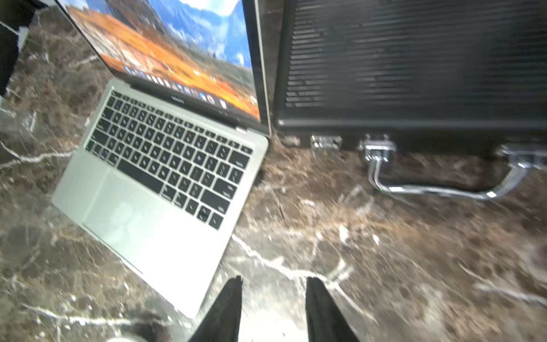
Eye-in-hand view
Input: gripper pushed 100 mm where it points... still short of the laptop @ (154, 185)?
Output: Yes
Input: how far is the laptop @ (154, 185) off the gripper centerline, left or right?
Output: Left by 161 mm
